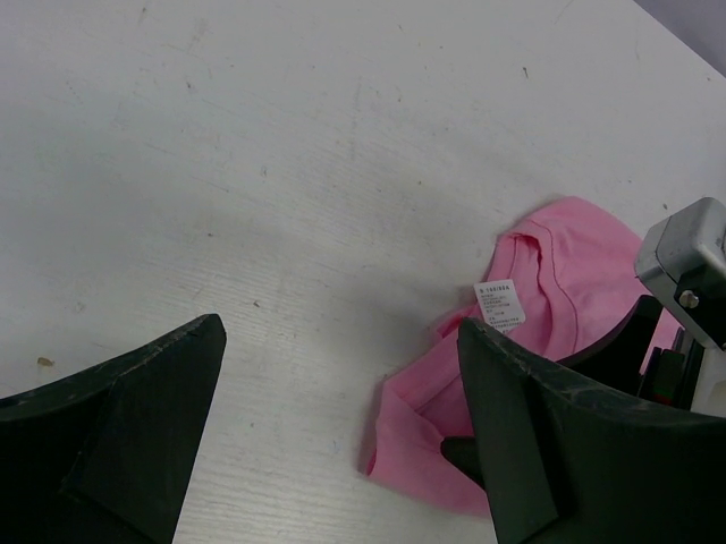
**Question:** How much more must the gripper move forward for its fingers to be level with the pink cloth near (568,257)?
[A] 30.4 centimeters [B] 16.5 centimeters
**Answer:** [B] 16.5 centimeters

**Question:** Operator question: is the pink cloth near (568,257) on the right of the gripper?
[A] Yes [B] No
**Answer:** [A] Yes

